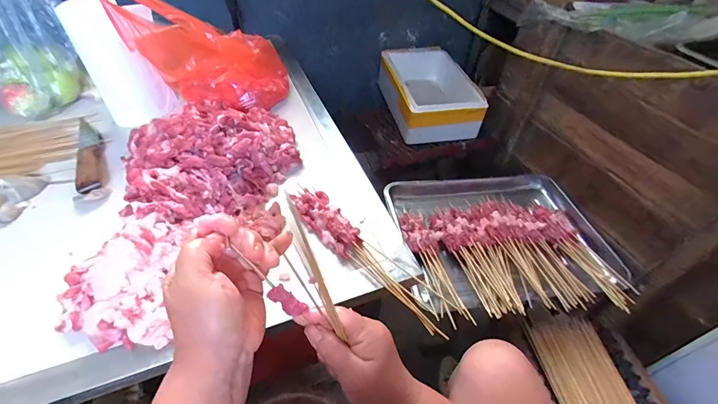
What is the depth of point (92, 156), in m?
0.58
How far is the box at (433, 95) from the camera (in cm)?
110.3
